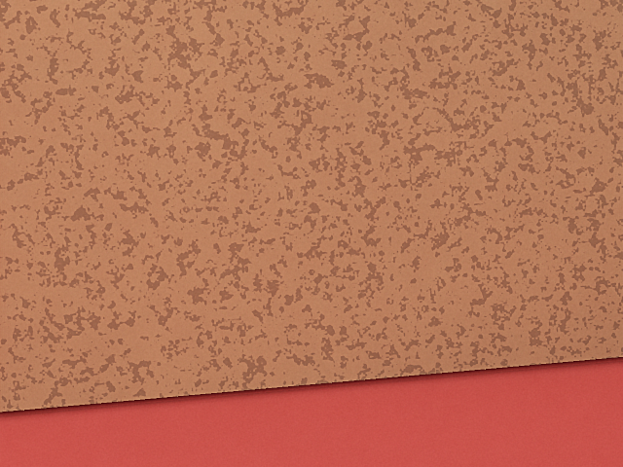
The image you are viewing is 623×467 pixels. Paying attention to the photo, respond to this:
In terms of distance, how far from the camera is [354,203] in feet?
0.92

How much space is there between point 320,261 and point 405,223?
0.02 meters

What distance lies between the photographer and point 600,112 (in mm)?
284

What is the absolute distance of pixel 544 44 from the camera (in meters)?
0.28

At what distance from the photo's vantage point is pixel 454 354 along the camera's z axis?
286 mm

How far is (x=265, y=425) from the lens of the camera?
25.7 cm

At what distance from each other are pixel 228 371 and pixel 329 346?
2.2 centimetres

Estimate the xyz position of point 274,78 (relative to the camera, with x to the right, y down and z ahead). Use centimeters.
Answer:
(-0.8, -3.2, 27.6)

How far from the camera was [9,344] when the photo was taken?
276mm

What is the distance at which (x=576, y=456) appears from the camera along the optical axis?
0.731 feet

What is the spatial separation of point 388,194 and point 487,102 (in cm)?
2.8

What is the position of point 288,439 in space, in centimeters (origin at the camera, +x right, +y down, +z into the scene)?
(-0.4, 3.8, 24.6)

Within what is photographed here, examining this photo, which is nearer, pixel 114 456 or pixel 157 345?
pixel 114 456

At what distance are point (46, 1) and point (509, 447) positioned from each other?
0.417ft

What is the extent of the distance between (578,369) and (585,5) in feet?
0.25

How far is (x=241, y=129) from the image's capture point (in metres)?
0.28

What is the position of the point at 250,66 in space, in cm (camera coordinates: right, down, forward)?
(-1.3, -3.4, 27.5)

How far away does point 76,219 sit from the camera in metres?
0.28

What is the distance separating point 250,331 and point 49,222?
47 millimetres
